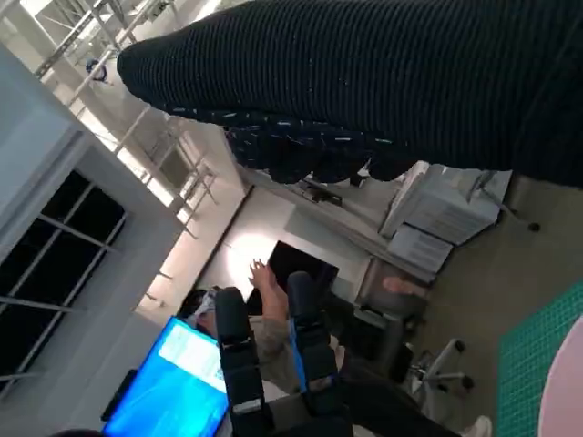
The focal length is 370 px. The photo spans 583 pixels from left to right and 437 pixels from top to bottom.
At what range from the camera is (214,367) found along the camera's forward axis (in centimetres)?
302.8

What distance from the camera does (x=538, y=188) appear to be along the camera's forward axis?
2.524 meters

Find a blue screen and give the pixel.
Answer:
(174, 387)
